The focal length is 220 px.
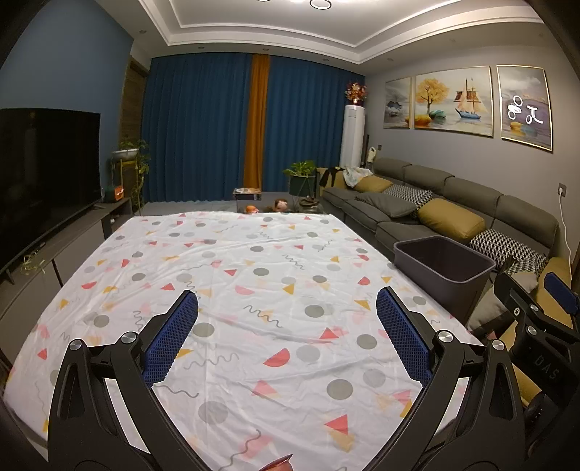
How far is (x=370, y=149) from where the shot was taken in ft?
10.878

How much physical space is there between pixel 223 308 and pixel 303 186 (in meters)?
1.313

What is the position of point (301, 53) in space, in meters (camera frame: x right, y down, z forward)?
(0.211, -2.717, 2.567)

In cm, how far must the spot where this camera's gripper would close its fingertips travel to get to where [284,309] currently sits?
23.4

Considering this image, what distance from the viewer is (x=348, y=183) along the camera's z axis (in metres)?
2.831

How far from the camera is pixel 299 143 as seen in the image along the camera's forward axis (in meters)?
3.358

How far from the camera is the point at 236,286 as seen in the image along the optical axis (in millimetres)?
391

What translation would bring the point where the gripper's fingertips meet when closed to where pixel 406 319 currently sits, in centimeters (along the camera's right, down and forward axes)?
(5.2, 0.3, -5.0)

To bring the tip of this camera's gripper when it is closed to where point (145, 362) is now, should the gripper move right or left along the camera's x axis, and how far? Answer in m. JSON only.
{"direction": "left", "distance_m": 0.051}

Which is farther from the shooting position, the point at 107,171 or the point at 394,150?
the point at 394,150

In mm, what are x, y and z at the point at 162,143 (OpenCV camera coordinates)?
(-1900, -1332, 2791)

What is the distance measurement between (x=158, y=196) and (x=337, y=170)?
9.061ft

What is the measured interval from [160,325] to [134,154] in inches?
99.31

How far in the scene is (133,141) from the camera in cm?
182.8

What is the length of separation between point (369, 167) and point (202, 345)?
3555mm

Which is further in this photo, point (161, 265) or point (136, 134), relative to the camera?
point (136, 134)

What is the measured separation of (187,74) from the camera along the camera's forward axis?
249.2 cm

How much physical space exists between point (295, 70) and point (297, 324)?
12.289 ft

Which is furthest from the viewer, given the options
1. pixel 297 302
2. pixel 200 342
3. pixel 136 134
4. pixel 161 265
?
pixel 136 134

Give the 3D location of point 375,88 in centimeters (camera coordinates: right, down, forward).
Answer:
(146.8, -238.1, 294.0)

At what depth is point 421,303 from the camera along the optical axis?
1.192 feet

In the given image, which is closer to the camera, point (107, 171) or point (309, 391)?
point (309, 391)

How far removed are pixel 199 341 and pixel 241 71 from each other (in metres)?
3.611

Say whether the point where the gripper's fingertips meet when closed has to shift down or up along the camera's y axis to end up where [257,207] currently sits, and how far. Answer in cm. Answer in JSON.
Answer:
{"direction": "up", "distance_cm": 21.2}

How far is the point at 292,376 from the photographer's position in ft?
0.743

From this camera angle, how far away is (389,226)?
5.463 feet

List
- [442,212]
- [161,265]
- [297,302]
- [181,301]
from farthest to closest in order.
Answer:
[442,212] > [161,265] > [297,302] > [181,301]
